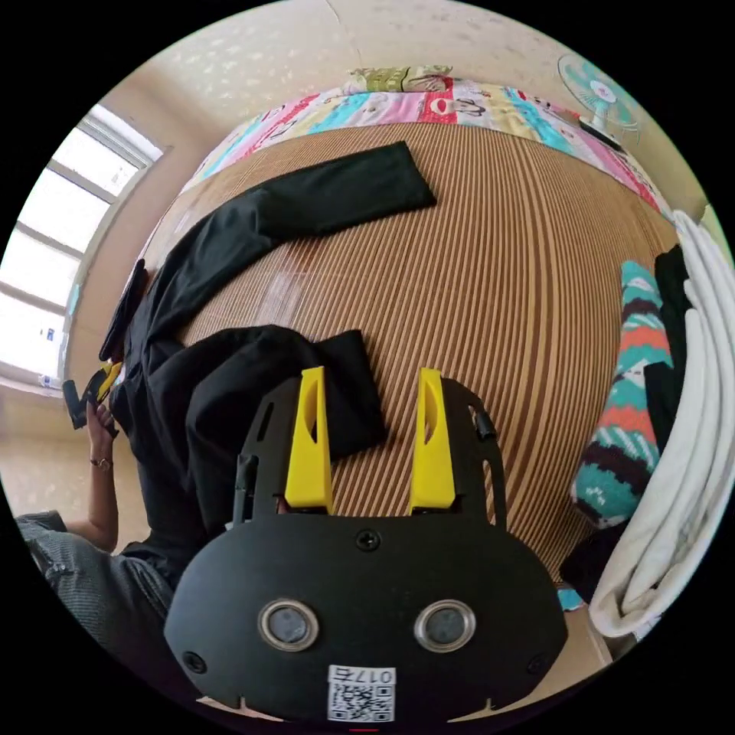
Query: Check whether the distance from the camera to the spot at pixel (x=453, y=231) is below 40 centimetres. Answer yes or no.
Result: yes
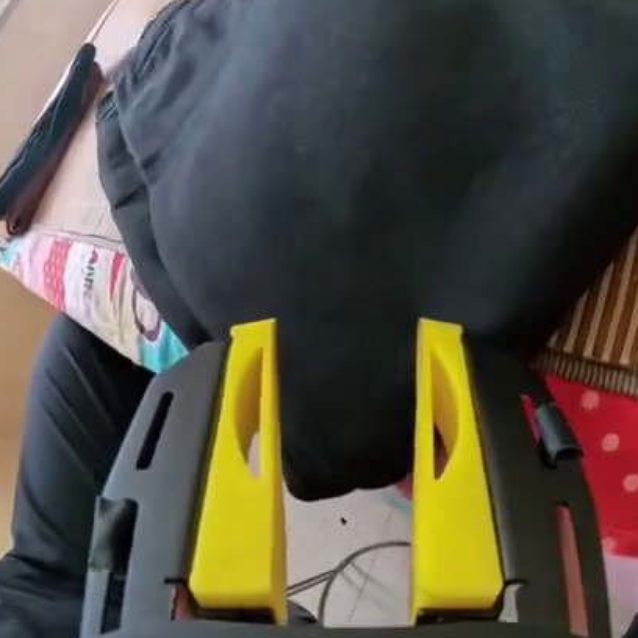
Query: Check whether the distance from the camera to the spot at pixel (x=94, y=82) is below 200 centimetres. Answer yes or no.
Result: yes
